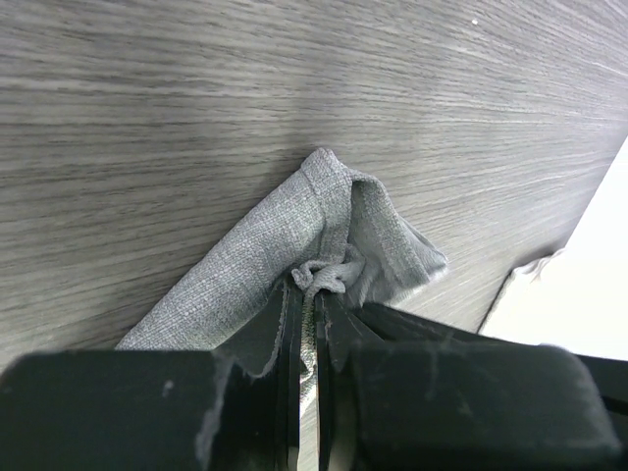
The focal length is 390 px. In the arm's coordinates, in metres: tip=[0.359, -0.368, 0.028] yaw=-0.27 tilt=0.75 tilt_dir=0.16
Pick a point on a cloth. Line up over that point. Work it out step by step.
Cloth: pixel (330, 226)
Where the gripper would land: (284, 267)
Error right in the picture ≈ 0.008 m
Error up in the picture ≈ 0.024 m
Picture right, in the arm's axes = (cos(yaw), sin(yaw)) = (cos(-0.27), sin(-0.27)) = (0.964, -0.267)
Picture up, in the arm's axes = (-sin(yaw), cos(yaw)) = (0.267, 0.964)
Move = error right × picture right + error up × picture up = 0.008 × (0.964, -0.267) + 0.024 × (0.267, 0.964) = (0.014, 0.021) m
Target = tip + move = (0.359, -0.368) + (0.014, 0.021) = (0.373, -0.347) m
Distance to move = √(0.014² + 0.021²) = 0.025 m
Lined up to begin with (within 0.02 m)? 0.025 ≥ 0.02, so no
